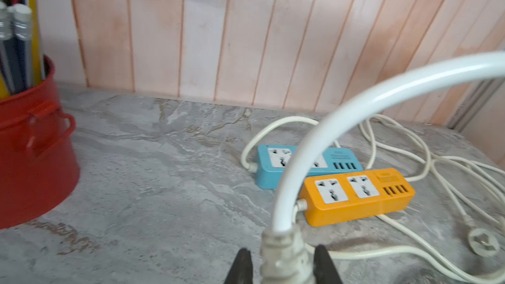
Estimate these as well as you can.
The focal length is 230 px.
Relative to the TCP, is the blue power strip at x=337, y=161 off to the right? Yes or no?
Yes.
How much further along its pointing direction must the tool tip go to reach the level of the blue power strip at x=337, y=161? Tell me briefly.
Approx. 0.222 m.
